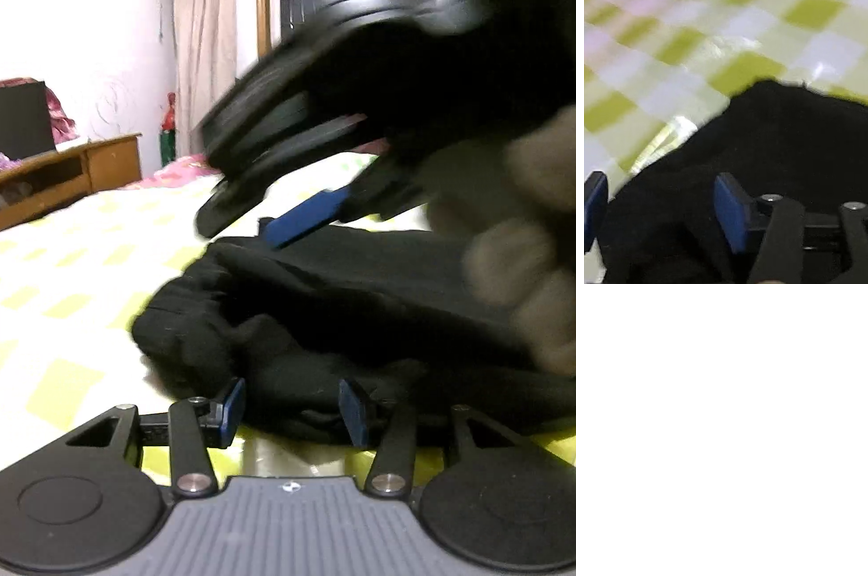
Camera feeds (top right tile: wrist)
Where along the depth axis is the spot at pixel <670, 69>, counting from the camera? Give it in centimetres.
39.3 centimetres, roughly.

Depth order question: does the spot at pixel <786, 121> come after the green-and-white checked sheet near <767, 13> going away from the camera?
No

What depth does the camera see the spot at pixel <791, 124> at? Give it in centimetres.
About 24.5 centimetres from the camera.

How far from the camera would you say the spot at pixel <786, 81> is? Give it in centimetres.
It's 32.1 centimetres away.

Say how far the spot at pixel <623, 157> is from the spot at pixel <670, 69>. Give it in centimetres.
approx 12.0 centimetres

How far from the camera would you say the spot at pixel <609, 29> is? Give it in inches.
Maybe 20.4 inches.

